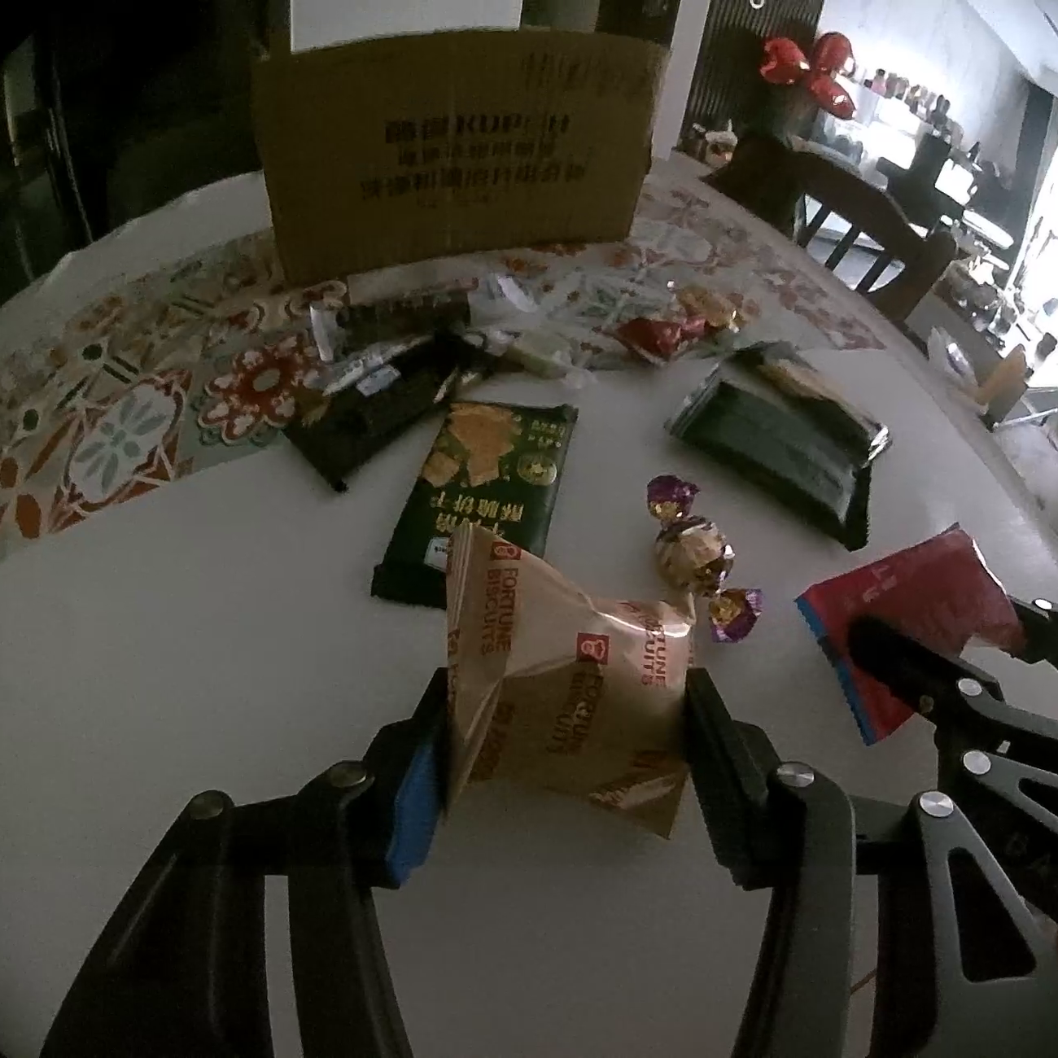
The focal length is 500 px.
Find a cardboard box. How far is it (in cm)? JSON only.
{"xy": [420, 145], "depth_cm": 19.1}
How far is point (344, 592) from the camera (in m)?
0.15
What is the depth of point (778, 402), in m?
0.22
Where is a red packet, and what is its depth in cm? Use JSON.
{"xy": [935, 589], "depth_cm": 12.6}
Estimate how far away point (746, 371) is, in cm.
22.9
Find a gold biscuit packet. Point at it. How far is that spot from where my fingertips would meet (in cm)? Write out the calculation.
Where the fingertips would meet: pixel (569, 684), depth ~ 13.1 cm
Gold biscuit packet: pixel (565, 684), depth ~ 9.8 cm
Ahead = object depth - fingertip depth = 9.8 - 13.1 = -3.3 cm
Right of the fingertips ~ -0.1 cm
Down from the fingertips ~ -0.8 cm
Straight-line distance = sqrt(ahead**2 + right**2 + down**2) = sqrt((-3.3)**2 + (-0.1)**2 + (-0.8)**2) = 3.4 cm
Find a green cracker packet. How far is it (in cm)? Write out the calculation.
Position in the image: (492, 468)
Edge pixels: (413, 486), (550, 520)
Span in the image = sqrt((550 - 413)**2 + (520 - 486)**2) = 141 px
Actual span ~ 4.7 cm
Distance = focal length * actual span / span in the image = 500 * 4.7 / 141 = 16.7 cm
